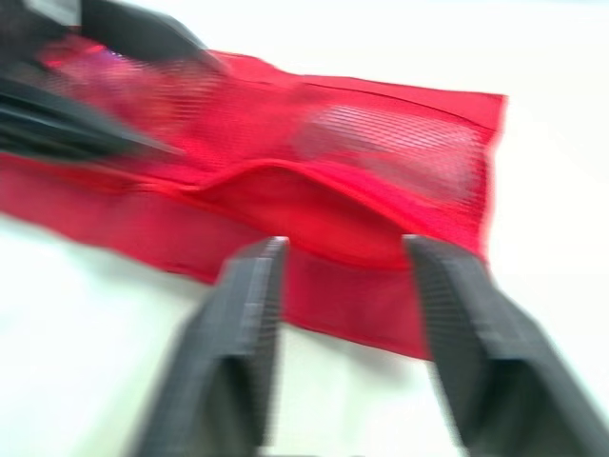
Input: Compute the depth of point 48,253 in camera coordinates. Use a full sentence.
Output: Point 48,253 lies at roughly 19.3 cm from the camera.
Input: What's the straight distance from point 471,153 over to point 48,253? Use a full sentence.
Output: The direct distance between point 471,153 and point 48,253 works out to 23.0 cm.
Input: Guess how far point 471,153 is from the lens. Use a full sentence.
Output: In this image, the depth of point 471,153 is roughly 19.5 cm.
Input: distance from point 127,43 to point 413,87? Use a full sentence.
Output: The estimated distance from point 413,87 to point 127,43 is 16.8 cm.
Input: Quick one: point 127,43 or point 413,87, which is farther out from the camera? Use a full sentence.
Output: Of point 413,87 and point 127,43, the one sitting further away is point 413,87.
